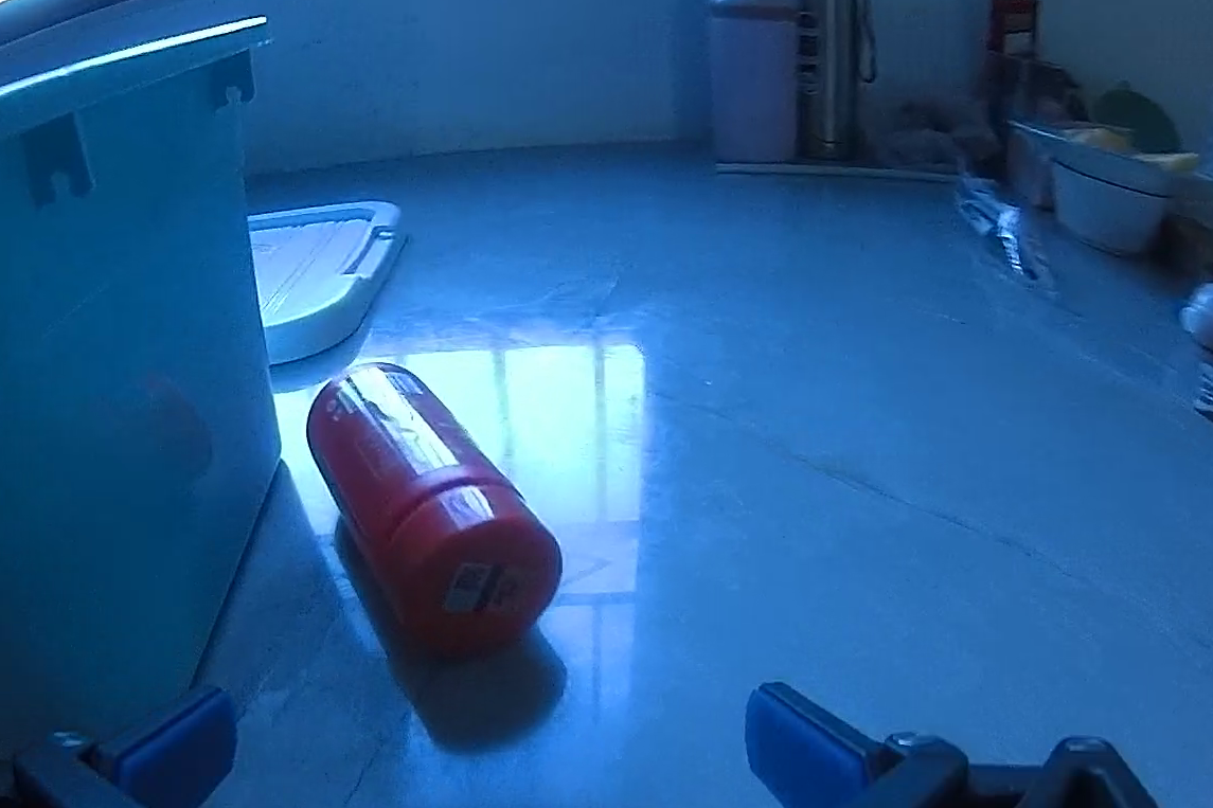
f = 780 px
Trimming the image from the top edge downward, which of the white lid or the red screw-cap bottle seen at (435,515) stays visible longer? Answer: the red screw-cap bottle
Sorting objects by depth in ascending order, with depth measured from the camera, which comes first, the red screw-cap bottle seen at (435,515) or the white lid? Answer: the red screw-cap bottle
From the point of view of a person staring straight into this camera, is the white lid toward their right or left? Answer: right
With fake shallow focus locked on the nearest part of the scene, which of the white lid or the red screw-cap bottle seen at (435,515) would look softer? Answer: the white lid
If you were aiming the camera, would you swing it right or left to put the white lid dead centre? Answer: left
